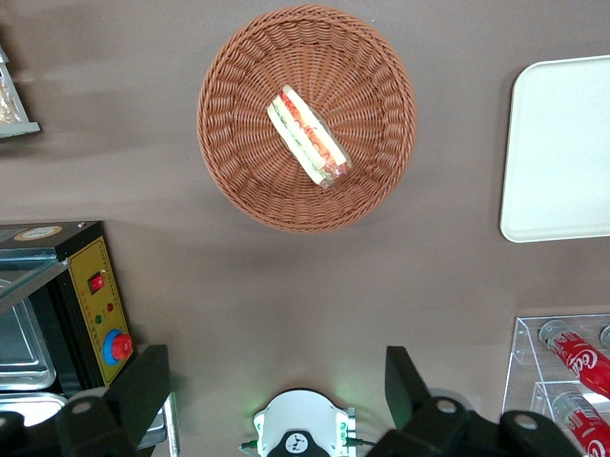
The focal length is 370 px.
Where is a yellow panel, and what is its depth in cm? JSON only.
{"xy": [95, 306], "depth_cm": 57.3}
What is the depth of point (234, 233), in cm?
60.7
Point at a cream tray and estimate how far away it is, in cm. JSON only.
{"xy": [562, 143], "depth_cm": 54.2}
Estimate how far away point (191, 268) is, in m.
0.632
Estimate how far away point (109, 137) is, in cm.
55.8
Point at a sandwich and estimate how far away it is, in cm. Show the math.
Location: (308, 135)
Opposite edges: (290, 149), (321, 125)
Apparent size = √((321 - 290)² + (149 - 125)²) = 39 px
Actual size ≈ 4.9 cm
Depth = focal length · actual size / apparent size = 370 · 4.9 / 39 = 46.5 cm
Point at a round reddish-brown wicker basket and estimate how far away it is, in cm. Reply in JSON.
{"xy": [238, 163], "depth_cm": 55.0}
